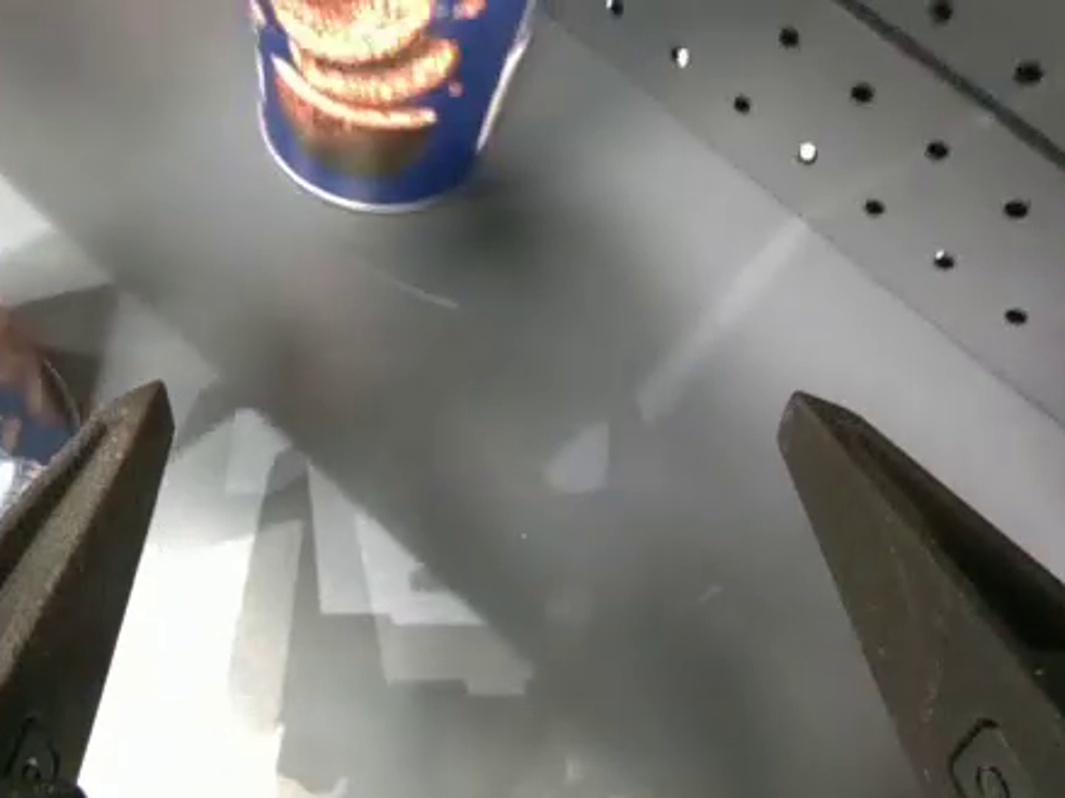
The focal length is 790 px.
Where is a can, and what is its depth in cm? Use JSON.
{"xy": [384, 71], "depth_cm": 19.1}
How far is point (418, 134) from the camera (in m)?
0.208
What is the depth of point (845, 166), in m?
0.231
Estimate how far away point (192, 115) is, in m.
0.253
